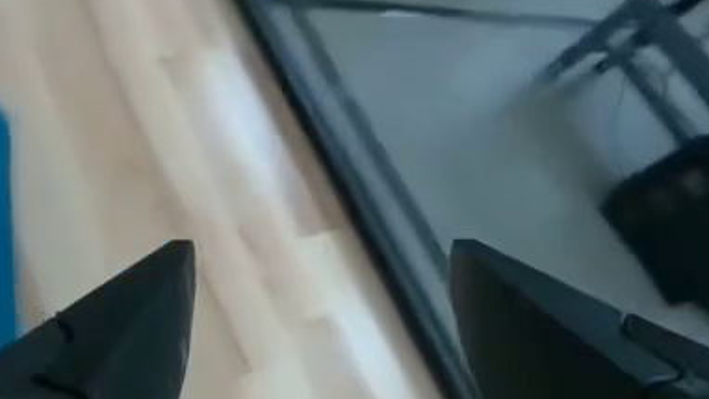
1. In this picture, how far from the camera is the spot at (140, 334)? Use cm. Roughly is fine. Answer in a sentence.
Along the camera's viewing axis, the spot at (140, 334) is 7 centimetres out.
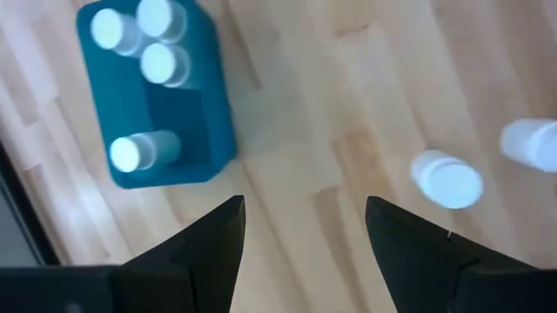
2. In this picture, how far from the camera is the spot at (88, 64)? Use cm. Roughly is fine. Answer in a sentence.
Along the camera's viewing axis, the spot at (88, 64) is 28 centimetres out.
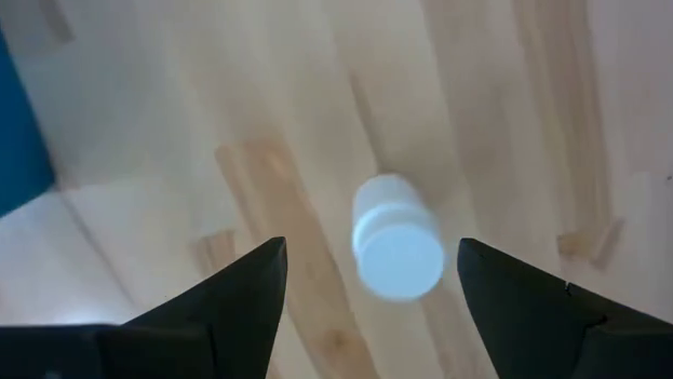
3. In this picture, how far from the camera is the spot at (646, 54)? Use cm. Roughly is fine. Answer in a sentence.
Along the camera's viewing axis, the spot at (646, 54) is 19 centimetres out.
